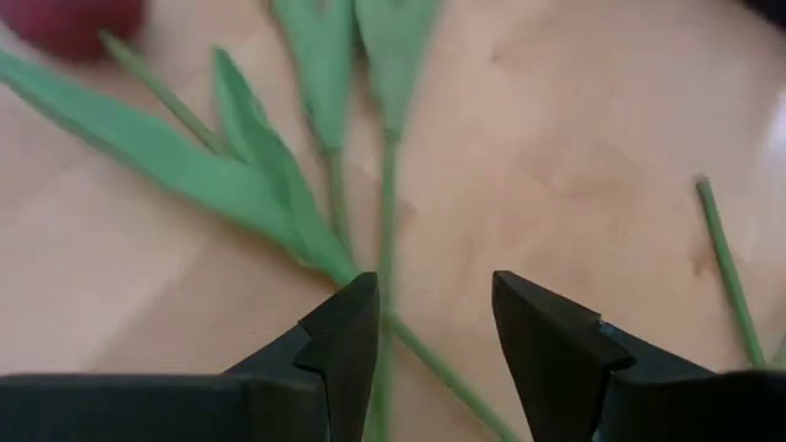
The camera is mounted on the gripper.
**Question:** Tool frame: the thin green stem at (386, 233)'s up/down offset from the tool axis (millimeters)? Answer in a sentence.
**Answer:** The up/down offset of the thin green stem at (386, 233) from the tool axis, in the gripper's own frame, is 5 mm up.

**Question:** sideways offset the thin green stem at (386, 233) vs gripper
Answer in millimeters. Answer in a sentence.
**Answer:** The lateral shift required before the jaws line up with the thin green stem at (386, 233) is 14 mm left.

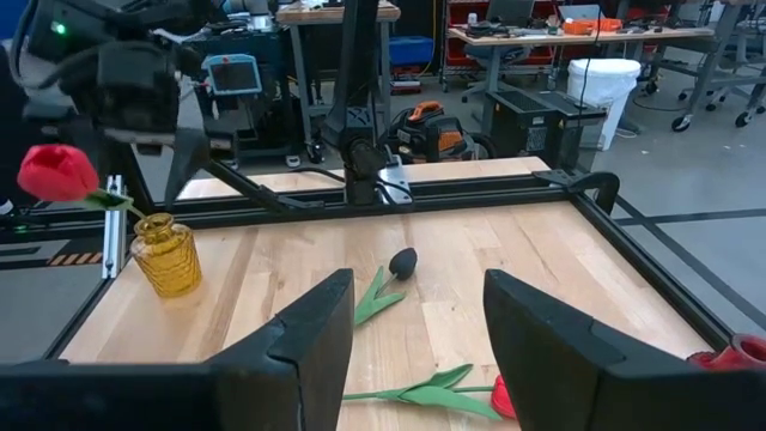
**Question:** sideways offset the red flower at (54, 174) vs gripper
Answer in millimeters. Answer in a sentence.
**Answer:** The lateral shift required before the jaws line up with the red flower at (54, 174) is 286 mm left.

